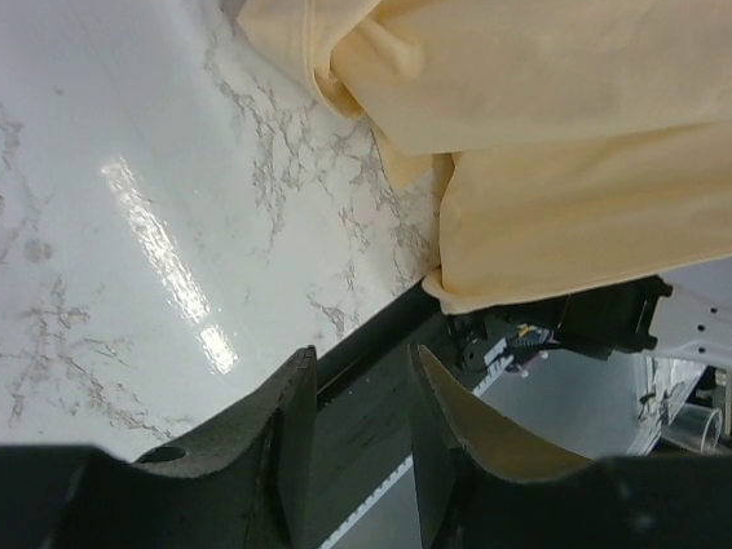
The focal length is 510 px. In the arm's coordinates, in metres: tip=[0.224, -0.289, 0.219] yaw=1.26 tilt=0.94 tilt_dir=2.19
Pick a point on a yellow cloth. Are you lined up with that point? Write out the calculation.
Yellow cloth: at (598, 110)
Where the gripper would land if it went straight down: (146, 279)
Error right in the picture ≈ 0.218 m
Error up in the picture ≈ 0.098 m
Picture right, in the arm's axes = (cos(yaw), sin(yaw)) = (cos(1.26), sin(1.26)) = (0.306, 0.952)
Picture up, in the arm's axes = (-sin(yaw), cos(yaw)) = (-0.952, 0.306)
Move = error right · picture right + error up · picture up = 0.218 · (0.306, 0.952) + 0.098 · (-0.952, 0.306) = (-0.027, 0.238) m
New position = tip + move = (0.224, -0.289) + (-0.027, 0.238) = (0.197, -0.051) m
Distance to move = √((-0.027)² + 0.238²) = 0.240 m
Lined up (within 0.02 m)? 0.240 ≥ 0.02, so no
